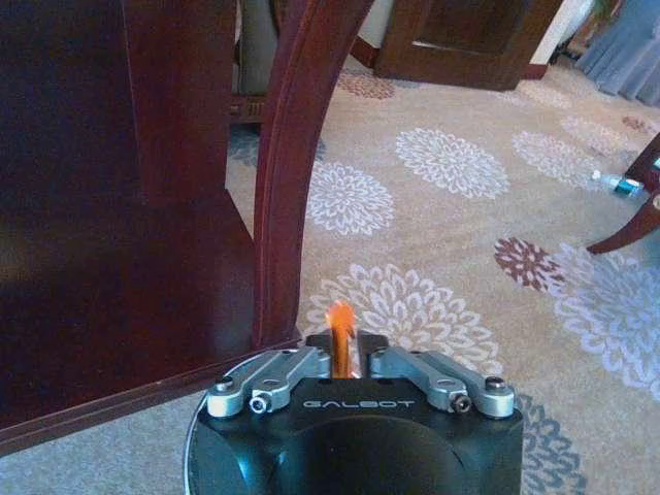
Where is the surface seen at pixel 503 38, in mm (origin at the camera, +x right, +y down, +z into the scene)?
(809, -961, 1811)

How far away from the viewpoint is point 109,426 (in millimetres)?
568

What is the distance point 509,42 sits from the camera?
1818mm

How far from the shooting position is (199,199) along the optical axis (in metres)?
0.858

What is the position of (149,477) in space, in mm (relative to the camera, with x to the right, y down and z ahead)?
(-236, 304, 534)

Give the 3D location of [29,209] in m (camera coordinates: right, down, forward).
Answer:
(-0.517, -0.071, 0.699)

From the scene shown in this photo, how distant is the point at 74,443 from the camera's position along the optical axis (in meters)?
0.544

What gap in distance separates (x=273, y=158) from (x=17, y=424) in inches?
18.38

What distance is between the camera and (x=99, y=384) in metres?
0.558

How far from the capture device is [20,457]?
52.1cm

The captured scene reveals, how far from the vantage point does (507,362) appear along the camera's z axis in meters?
0.783

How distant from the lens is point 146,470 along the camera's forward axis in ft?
1.772

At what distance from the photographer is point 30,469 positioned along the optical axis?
0.514 meters
